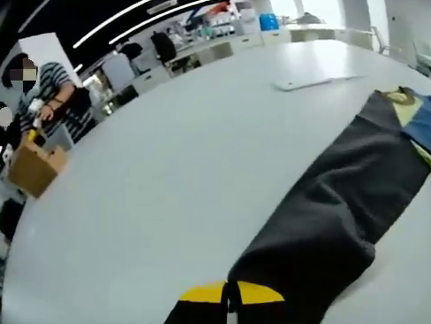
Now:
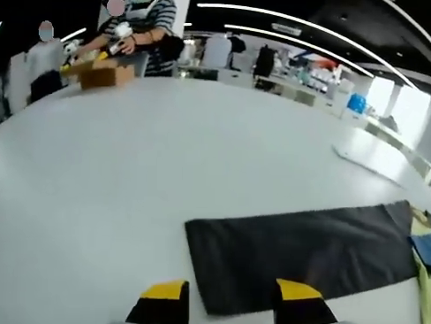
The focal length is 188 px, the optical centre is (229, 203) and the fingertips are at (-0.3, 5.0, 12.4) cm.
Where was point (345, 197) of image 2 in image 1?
[320, 133]
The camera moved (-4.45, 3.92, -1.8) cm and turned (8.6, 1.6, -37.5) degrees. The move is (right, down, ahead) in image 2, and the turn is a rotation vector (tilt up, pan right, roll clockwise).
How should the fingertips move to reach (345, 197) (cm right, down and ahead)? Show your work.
Same point in image 1: (320, 133)
Lens distortion: large, but it mostly cancels out here
Without the rotation = (320, 133) rotated by (-8.6, -1.6, 37.5) degrees = (326, 227)
Shift in y = 227 - 197 = 30 px
Pixels from centre = 227 - 203 = 24 px
Depth = (focal length × move down - pixels from centre × move ahead) / shift = (188 × 3.92 - 24 × (-1.8)) / 30 = (736.96 - (-43.2)) / 30 = 780.16 / 30 = 26.0 cm
Right of the camera ≈ 18.6 cm
Down from the camera ≈ -0.9 cm
From the fingertips = (right, down, depth) - fingertips = (18.6, -0.9, 26.0) - (-0.3, 5.0, 12.4) = (18.9, -5.9, 13.6) cm
Between the fingers? no
